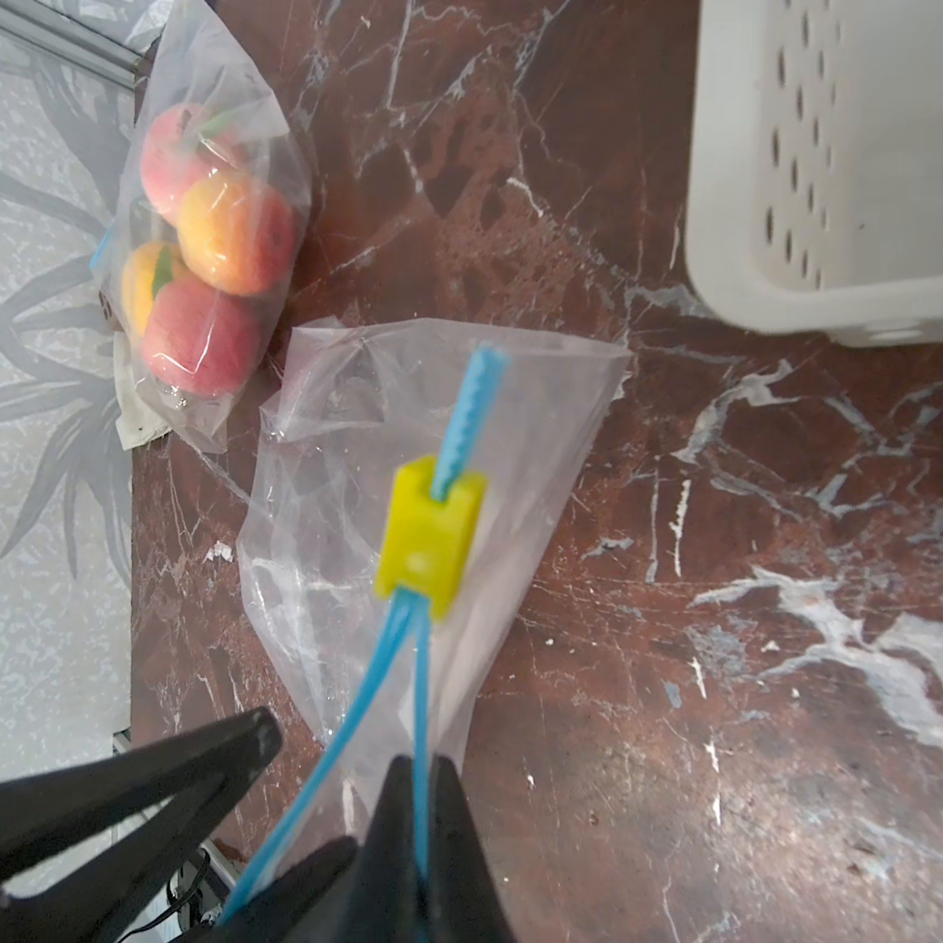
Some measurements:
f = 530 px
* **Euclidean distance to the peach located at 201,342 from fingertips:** 303 mm
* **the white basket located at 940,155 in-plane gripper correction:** right 137 mm, up 96 mm
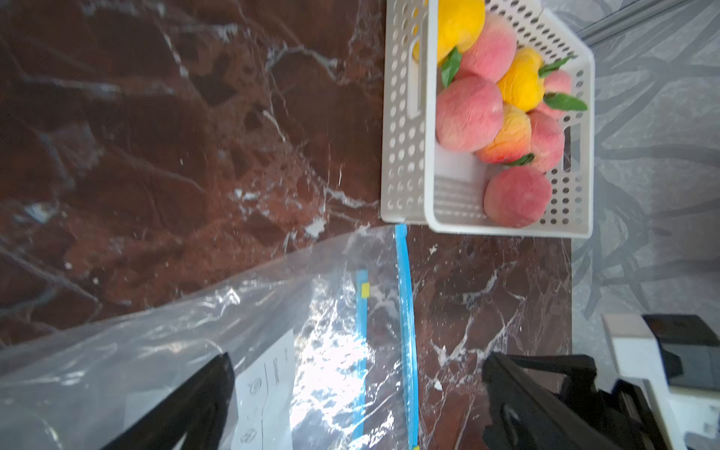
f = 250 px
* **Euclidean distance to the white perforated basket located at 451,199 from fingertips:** 279 mm
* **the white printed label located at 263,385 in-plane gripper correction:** left 80 mm, down 121 mm
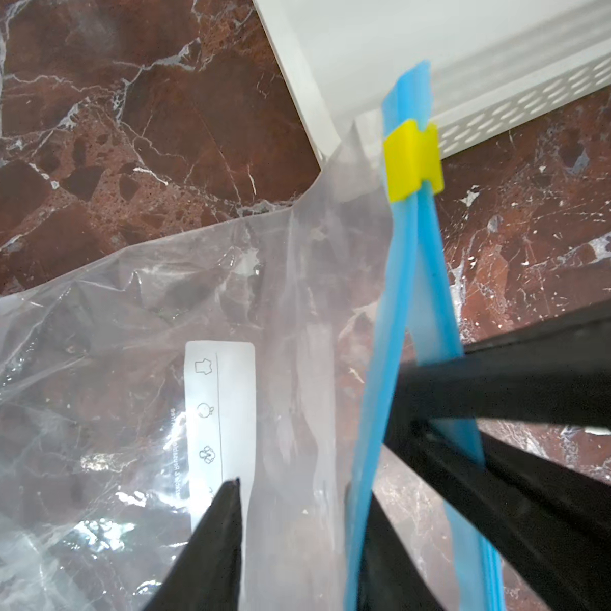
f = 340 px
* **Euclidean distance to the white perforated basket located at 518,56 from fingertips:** 295 mm
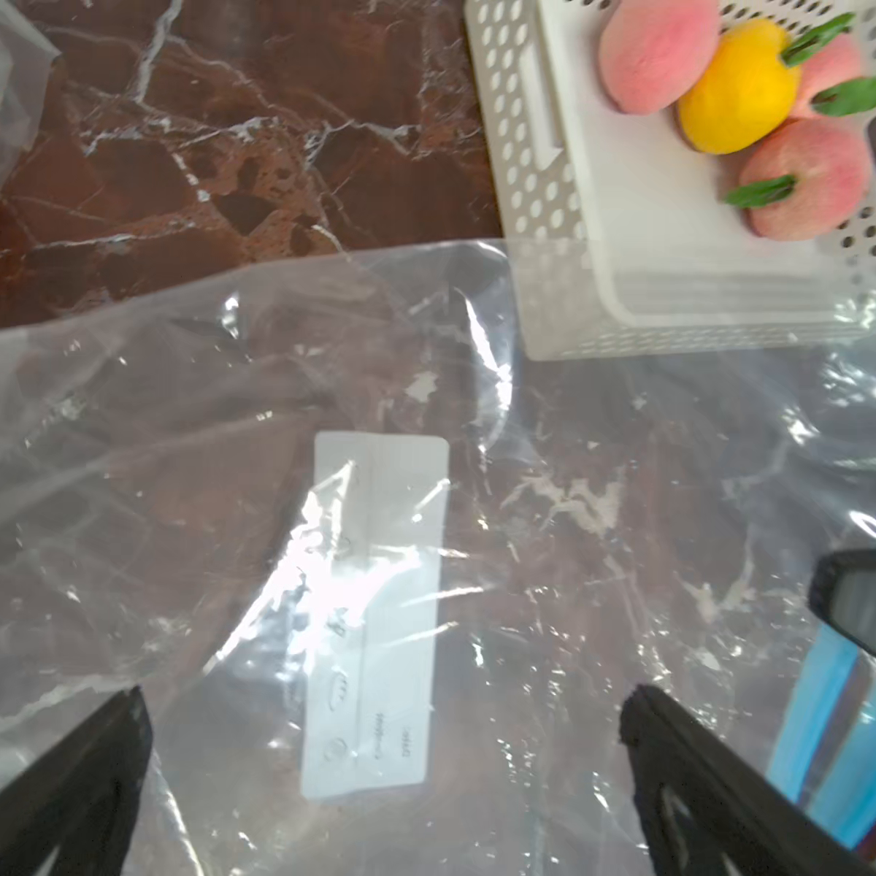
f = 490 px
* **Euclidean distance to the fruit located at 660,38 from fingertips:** 397 mm
